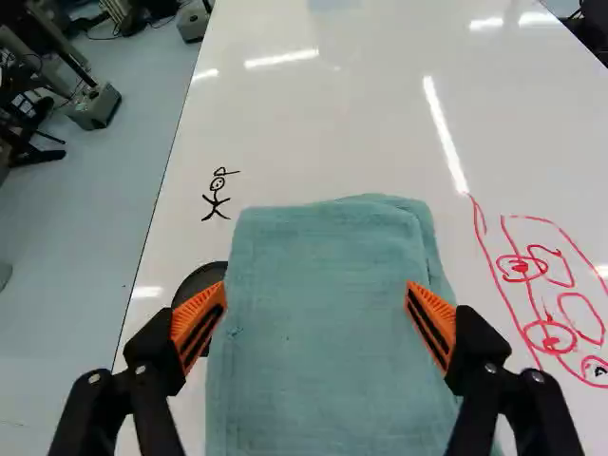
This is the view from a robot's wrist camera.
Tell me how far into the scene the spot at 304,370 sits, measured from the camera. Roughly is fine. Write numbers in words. one hundred sixty-eight millimetres
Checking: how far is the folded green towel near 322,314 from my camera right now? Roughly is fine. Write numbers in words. one hundred eighty-three millimetres
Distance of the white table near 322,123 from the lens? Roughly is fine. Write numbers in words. two hundred ninety-two millimetres
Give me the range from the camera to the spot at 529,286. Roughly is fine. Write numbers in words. one hundred seventy-four millimetres
